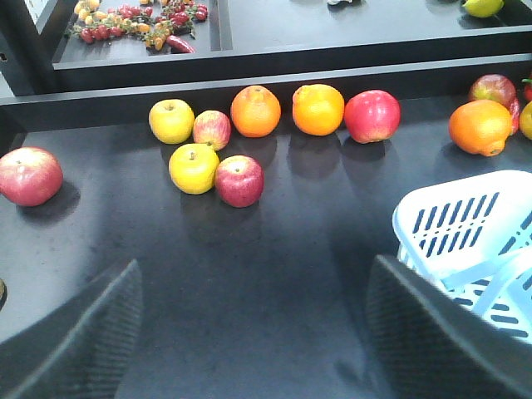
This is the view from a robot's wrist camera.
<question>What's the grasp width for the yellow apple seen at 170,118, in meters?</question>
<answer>about 0.076 metres</answer>
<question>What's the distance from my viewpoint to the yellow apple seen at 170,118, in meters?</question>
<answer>about 0.704 metres</answer>
